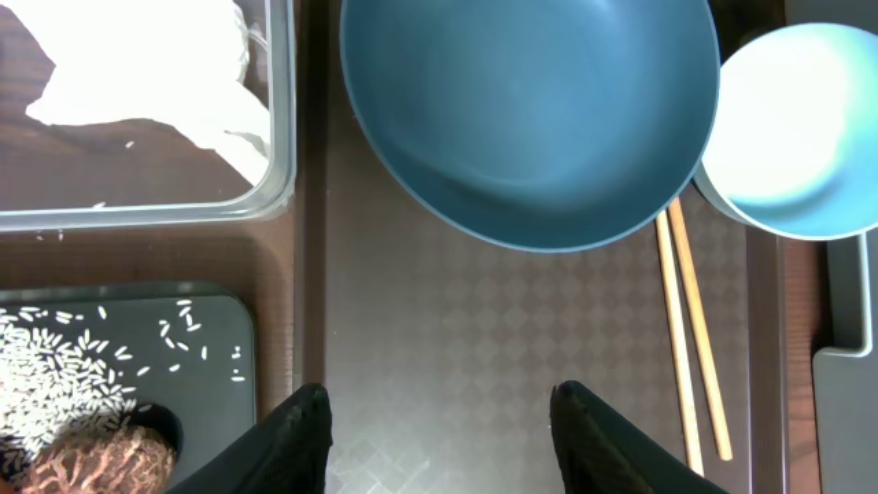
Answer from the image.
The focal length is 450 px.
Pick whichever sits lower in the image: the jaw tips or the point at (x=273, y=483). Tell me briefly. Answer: The point at (x=273, y=483) is lower in the image.
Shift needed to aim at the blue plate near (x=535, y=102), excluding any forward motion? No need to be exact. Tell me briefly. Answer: Roughly 2in to the right and 1in up.
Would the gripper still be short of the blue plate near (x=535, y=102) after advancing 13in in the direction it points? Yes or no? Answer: no
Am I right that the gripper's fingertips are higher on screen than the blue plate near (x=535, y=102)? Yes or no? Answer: No.
